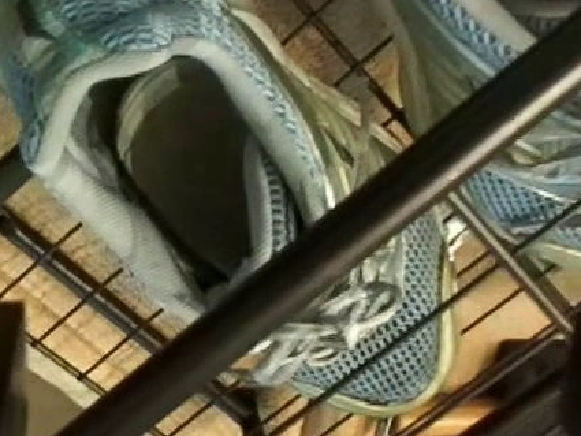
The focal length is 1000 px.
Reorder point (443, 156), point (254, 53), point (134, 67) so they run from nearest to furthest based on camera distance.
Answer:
1. point (443, 156)
2. point (134, 67)
3. point (254, 53)

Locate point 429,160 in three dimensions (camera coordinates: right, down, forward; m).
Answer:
(0.030, -0.013, 0.234)

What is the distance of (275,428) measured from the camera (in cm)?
60.4

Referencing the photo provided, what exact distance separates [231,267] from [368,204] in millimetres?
122

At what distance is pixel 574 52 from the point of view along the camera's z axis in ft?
0.749

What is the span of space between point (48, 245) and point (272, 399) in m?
0.185

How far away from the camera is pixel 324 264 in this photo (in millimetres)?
238

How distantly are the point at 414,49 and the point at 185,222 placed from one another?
9.7cm

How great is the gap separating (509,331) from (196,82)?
1.348 feet

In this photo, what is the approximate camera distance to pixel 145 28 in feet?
0.912

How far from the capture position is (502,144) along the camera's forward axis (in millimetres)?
233

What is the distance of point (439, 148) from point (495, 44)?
0.101 metres

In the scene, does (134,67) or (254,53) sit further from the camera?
(254,53)

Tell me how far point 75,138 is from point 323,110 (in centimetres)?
8.6

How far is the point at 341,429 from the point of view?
60.9cm

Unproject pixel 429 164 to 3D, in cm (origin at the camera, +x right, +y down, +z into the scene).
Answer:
(3.0, -1.2, 23.4)

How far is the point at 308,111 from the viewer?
1.072 ft

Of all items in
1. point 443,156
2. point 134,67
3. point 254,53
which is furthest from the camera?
point 254,53

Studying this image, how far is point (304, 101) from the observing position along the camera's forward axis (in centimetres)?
32.6

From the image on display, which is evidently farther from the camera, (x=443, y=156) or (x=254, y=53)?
(x=254, y=53)

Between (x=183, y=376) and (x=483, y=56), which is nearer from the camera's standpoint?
(x=183, y=376)

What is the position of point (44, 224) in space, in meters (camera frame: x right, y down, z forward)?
(-0.140, 0.004, 0.561)

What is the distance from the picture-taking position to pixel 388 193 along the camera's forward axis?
235mm
